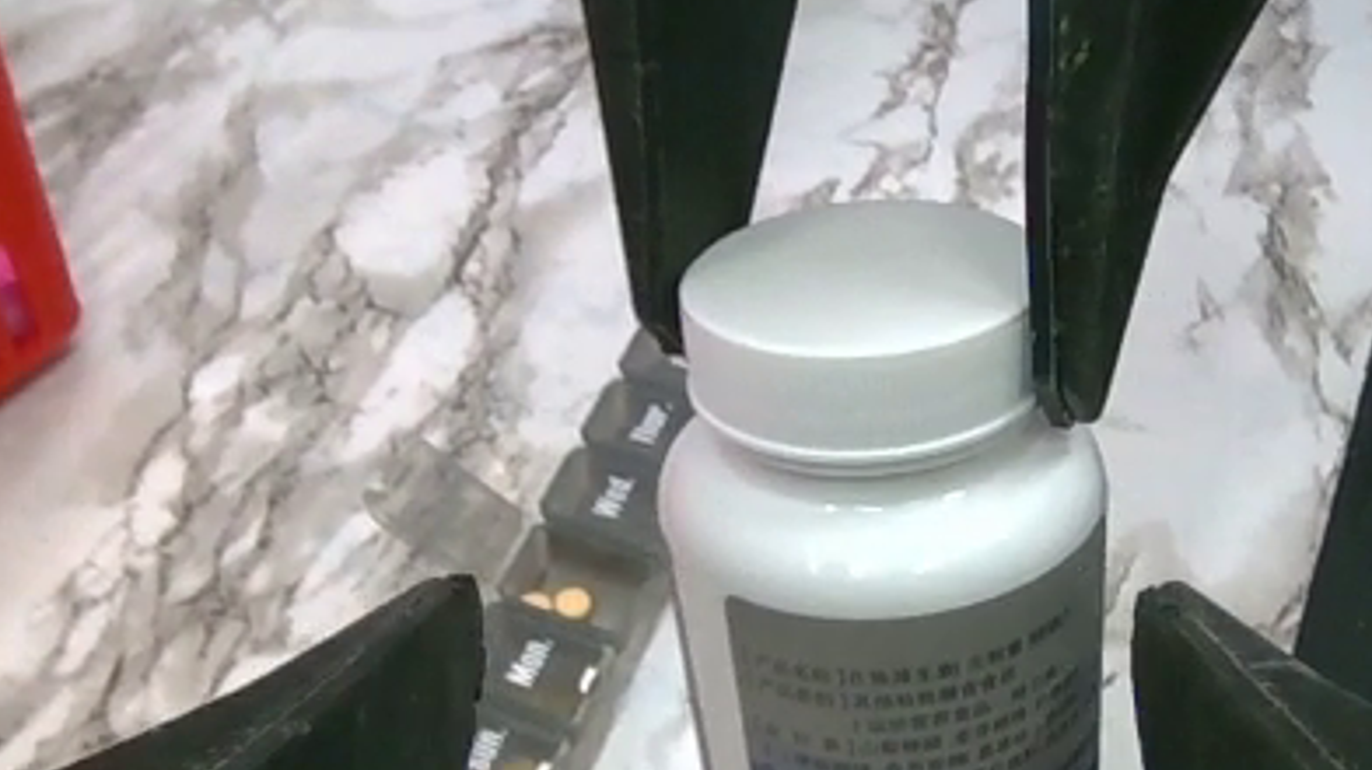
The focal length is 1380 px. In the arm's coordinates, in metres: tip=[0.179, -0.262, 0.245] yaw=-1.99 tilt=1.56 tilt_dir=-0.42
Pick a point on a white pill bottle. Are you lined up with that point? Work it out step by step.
White pill bottle: pixel (880, 523)
Going straight down, the gripper lands at: (804, 616)
Offset right in the image ≈ 0.007 m
Offset up in the image ≈ 0.000 m
Image right, in the arm's axes = (cos(yaw), sin(yaw)) = (cos(-1.99), sin(-1.99)) = (-0.407, -0.913)
Image up, in the arm's axes = (-sin(yaw), cos(yaw)) = (0.913, -0.407)
Move = offset right * image right + offset up * image up = 0.007 * (-0.407, -0.913) + 0.000 * (0.913, -0.407) = (-0.003, -0.006) m
New position = tip + move = (0.179, -0.262) + (-0.003, -0.006) = (0.176, -0.268) m
Distance to move = sqrt((-0.003)^2 + (-0.006)^2) = 0.007 m
Lined up (within 0.02 m)? 0.007 < 0.02, so yes
